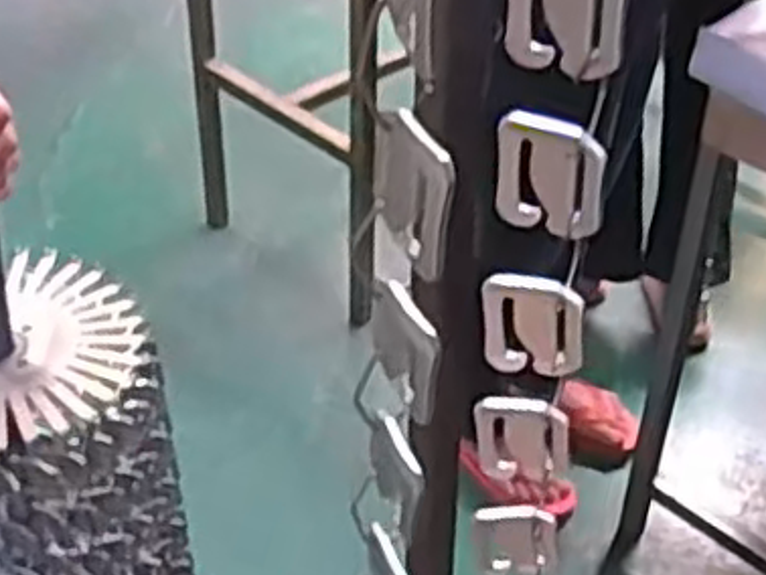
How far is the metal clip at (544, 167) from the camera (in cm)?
37.5
